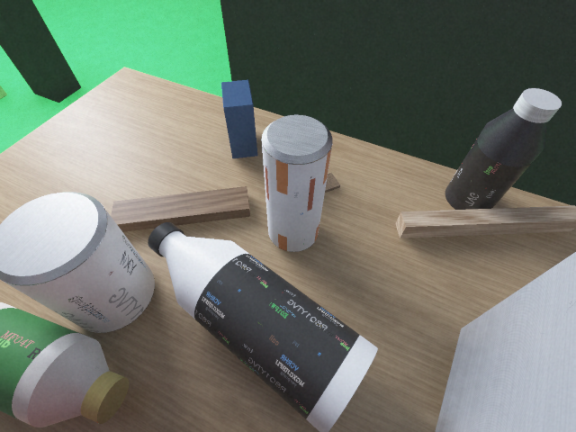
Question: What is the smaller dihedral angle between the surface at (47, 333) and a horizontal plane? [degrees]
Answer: 46

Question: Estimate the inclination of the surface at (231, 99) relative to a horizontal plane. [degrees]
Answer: 0

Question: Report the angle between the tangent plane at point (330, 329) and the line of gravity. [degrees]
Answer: 61

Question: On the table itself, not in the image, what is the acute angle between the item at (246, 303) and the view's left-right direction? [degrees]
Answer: 38

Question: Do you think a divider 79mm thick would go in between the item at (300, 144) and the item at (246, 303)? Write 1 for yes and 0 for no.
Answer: 0

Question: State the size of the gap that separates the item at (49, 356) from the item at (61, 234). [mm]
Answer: 6

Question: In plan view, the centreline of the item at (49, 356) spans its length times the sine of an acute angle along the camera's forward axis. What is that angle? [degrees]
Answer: 19

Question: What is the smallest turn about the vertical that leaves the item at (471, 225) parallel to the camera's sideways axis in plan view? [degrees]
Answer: 3

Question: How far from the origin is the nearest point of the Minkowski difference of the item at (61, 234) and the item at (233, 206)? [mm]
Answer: 34

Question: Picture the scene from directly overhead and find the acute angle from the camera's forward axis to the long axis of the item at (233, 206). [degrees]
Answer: 80

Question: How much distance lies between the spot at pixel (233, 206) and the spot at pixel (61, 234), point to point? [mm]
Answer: 164

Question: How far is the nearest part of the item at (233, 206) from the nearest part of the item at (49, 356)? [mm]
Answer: 101

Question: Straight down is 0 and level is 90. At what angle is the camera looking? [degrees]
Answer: 36

